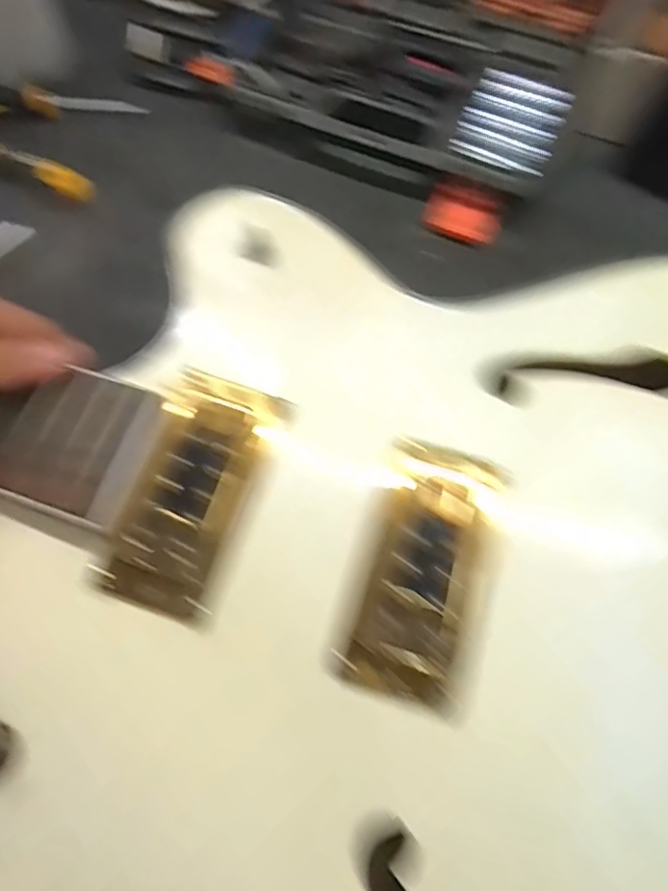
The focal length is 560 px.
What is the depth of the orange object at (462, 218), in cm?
40.2
